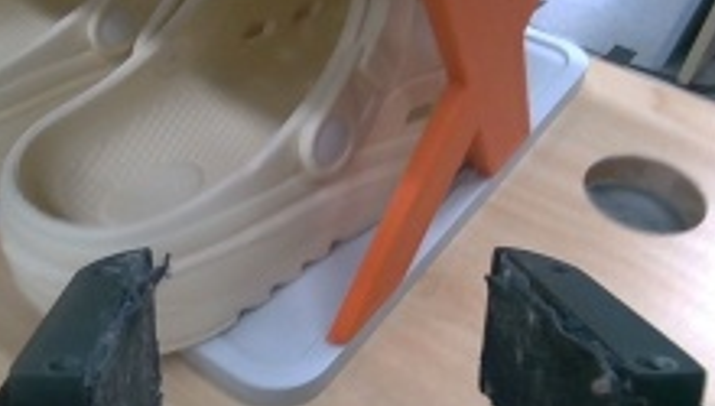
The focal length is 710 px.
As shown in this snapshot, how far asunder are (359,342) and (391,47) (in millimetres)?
99

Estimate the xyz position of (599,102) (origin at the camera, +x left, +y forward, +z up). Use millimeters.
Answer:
(-116, 368, 48)

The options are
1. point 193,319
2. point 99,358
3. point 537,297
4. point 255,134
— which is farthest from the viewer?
point 255,134

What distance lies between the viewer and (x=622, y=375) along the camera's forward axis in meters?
0.074

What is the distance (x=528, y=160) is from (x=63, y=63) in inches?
7.96

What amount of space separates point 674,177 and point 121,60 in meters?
0.244

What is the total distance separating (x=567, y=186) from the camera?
0.321 meters

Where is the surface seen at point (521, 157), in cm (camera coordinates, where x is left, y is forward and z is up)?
(-7.2, 33.1, 2.0)

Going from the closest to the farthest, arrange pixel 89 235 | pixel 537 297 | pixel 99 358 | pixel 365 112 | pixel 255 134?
pixel 99 358 → pixel 537 297 → pixel 89 235 → pixel 365 112 → pixel 255 134

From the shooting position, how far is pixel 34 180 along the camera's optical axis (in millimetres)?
216

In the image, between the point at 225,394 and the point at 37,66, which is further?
the point at 37,66

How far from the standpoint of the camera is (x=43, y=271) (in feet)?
0.649

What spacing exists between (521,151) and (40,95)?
0.203 meters

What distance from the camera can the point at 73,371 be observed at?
0.066 meters

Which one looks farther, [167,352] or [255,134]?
[255,134]

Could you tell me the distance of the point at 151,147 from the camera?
0.823ft

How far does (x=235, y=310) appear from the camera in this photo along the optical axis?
0.230 m

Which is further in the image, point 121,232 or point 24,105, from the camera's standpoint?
point 24,105

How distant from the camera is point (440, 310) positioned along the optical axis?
265 millimetres

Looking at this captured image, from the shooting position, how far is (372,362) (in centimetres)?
24.6

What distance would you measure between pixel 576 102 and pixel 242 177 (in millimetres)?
213

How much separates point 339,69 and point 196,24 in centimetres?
6.6

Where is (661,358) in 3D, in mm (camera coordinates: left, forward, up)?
(-31, 76, -16)
